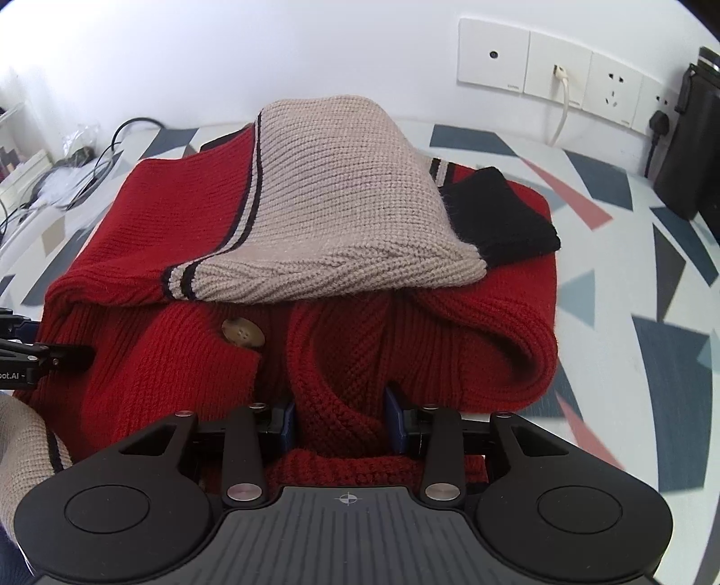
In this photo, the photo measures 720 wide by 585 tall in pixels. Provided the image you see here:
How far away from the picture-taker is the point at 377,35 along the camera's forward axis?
297mm

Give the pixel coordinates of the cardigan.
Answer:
[341, 360]

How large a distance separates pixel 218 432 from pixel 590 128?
51.2cm

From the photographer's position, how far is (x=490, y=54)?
286 mm

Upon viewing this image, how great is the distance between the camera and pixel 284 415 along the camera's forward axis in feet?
0.320

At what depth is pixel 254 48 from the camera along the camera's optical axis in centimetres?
33.3

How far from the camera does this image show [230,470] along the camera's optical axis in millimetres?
64

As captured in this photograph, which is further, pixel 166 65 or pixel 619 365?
pixel 166 65

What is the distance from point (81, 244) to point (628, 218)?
636mm

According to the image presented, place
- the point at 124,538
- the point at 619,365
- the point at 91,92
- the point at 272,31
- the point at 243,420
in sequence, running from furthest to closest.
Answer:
the point at 91,92 > the point at 272,31 > the point at 619,365 > the point at 243,420 > the point at 124,538

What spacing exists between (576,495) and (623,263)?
11.30 inches

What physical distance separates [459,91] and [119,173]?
510 millimetres

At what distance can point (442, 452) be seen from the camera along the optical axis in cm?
7.1

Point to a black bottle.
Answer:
[688,148]

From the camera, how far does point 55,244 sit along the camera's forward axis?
0.344 meters

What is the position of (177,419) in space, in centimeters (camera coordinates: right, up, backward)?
(-4.5, -2.9, -8.2)

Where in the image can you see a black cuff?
(504, 216)

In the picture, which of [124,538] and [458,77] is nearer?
[124,538]

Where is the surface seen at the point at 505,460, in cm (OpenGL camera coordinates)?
(3.7, -3.4, -6.7)

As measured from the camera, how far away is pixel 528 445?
0.075m

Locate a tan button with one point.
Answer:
(243, 332)
